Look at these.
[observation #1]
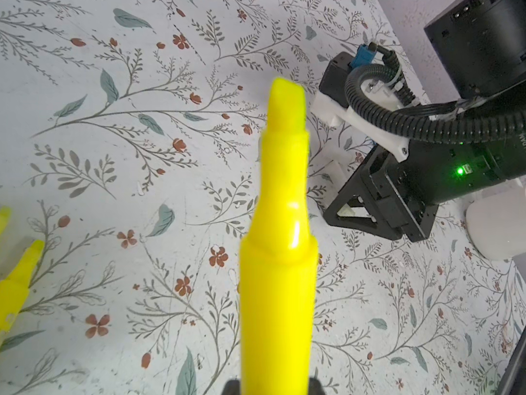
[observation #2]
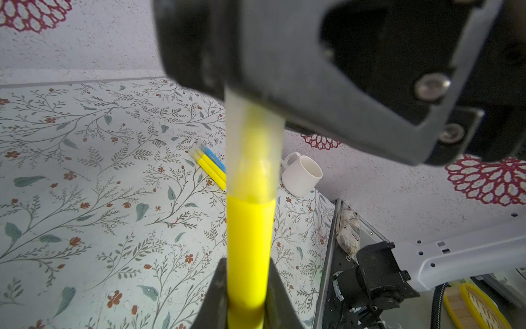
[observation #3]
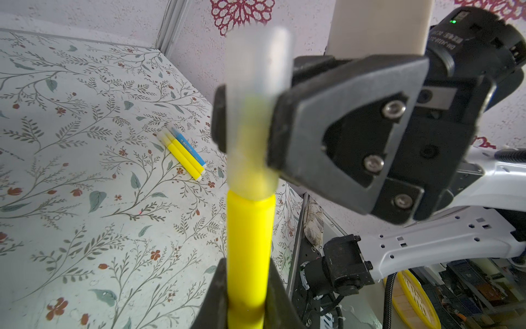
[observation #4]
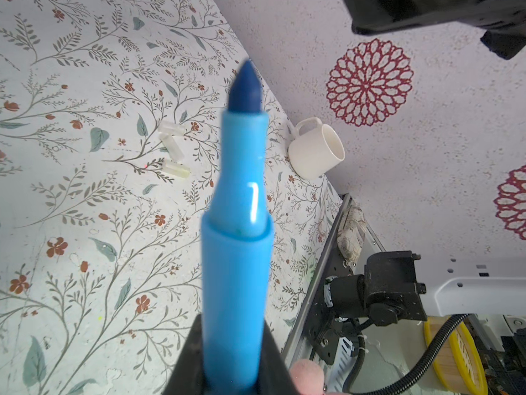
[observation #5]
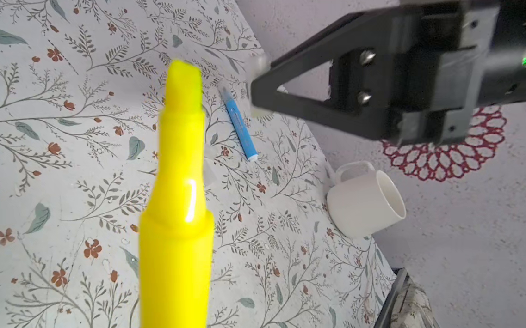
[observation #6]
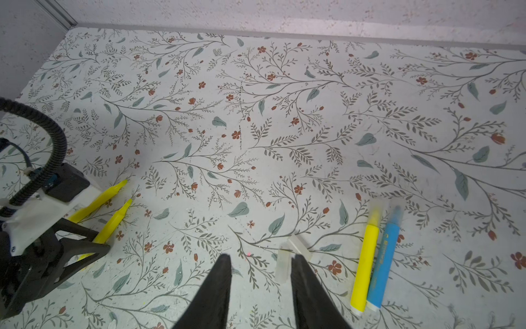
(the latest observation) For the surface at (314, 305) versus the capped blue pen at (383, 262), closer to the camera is the surface at (314, 305).
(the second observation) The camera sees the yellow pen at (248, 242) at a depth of 5.7 centimeters.
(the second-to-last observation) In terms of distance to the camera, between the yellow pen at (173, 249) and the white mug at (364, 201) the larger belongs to the white mug.
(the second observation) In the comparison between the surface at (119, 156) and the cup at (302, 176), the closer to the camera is the surface at (119, 156).
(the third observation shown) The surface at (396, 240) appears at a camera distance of 32.6 centimeters.
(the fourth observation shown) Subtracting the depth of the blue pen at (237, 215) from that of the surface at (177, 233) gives 23.3 centimeters.
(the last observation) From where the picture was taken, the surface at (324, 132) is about 31.2 centimeters away.
